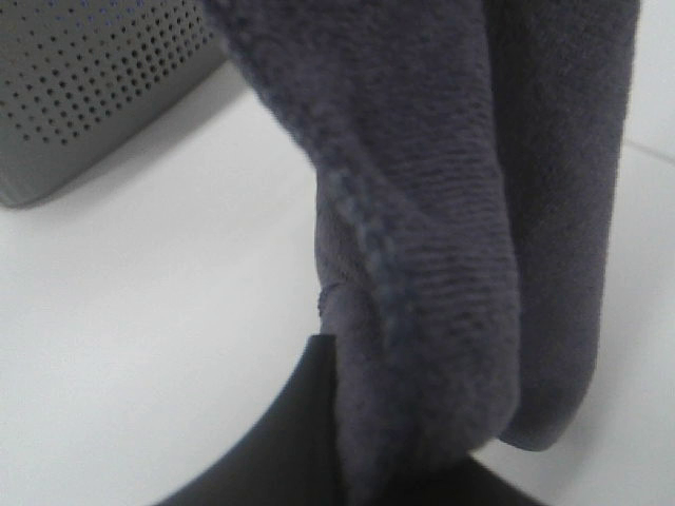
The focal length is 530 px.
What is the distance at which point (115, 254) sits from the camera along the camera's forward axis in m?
0.332

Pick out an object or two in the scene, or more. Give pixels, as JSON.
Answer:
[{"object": "towel", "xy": [443, 211]}]

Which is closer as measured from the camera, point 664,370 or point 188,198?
point 664,370

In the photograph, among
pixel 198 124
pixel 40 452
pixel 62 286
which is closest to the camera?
pixel 40 452

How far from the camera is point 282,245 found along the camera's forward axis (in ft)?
1.093

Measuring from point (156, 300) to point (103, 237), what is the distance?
0.061m

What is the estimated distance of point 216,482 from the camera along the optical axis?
0.065 m

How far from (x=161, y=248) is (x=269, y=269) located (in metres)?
0.071

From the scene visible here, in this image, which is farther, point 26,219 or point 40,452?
point 26,219

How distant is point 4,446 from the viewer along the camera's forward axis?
0.900ft

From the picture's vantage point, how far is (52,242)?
33.7cm

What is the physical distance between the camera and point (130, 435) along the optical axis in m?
0.276

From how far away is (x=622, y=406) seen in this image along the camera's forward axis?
0.920 feet

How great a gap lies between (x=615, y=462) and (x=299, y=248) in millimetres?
205

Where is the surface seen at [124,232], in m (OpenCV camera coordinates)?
(-0.137, -0.002, 0.340)

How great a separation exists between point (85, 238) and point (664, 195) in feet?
1.229

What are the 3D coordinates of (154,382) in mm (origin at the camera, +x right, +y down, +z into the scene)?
(-100, 80, 290)

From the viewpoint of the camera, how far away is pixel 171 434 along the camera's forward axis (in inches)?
10.85
